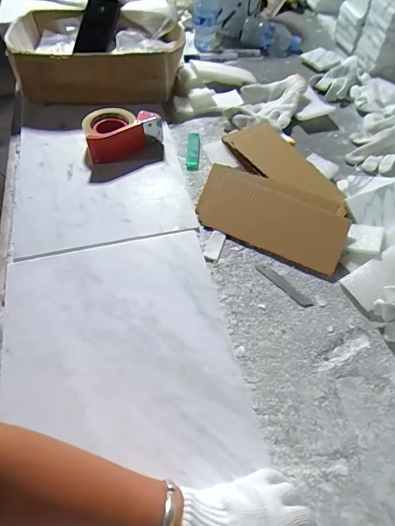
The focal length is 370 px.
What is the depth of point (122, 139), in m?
0.706
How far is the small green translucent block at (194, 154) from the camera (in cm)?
74.6
